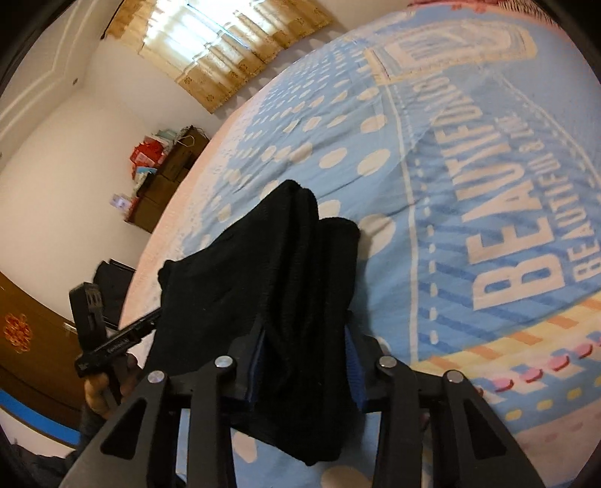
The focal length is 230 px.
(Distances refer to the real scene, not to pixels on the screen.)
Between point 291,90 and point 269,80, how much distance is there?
1.766m

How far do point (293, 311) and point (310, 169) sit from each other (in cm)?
16.1

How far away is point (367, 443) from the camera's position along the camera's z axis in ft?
0.246

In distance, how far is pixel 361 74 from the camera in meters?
0.273

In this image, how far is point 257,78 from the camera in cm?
168.3

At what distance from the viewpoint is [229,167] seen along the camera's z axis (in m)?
0.449

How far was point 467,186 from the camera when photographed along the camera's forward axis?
0.323 ft

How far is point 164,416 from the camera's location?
4.9cm

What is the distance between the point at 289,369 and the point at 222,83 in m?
2.473

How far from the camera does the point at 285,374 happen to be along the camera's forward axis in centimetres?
10.2

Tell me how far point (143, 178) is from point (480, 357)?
2491 millimetres

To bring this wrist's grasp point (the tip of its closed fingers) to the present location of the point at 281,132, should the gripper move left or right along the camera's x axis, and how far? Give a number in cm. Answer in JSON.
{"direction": "left", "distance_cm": 3.6}

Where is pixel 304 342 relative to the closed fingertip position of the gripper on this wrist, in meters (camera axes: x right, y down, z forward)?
(0.000, 0.003, -0.025)

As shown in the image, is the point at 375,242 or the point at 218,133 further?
the point at 218,133

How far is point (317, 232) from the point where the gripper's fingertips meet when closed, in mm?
53

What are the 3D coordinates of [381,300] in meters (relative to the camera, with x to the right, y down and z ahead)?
(0.039, 0.021, 0.109)

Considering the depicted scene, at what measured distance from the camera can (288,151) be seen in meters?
0.279

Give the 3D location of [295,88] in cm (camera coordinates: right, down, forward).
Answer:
(-1.9, -44.1, 47.9)

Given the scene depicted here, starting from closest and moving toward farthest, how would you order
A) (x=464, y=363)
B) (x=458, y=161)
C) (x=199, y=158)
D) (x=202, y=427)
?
1. (x=202, y=427)
2. (x=464, y=363)
3. (x=458, y=161)
4. (x=199, y=158)

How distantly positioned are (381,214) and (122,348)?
280mm

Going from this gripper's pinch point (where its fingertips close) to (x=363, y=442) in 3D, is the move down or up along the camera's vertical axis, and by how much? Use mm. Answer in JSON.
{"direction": "down", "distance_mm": 46}

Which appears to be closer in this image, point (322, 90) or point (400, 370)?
point (400, 370)

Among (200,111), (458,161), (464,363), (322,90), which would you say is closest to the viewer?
(464,363)

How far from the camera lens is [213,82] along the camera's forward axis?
64.80 inches

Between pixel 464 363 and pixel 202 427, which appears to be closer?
pixel 202 427

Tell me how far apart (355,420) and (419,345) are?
4.5cm

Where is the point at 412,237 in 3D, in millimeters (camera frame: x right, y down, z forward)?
(58, -11, 112)
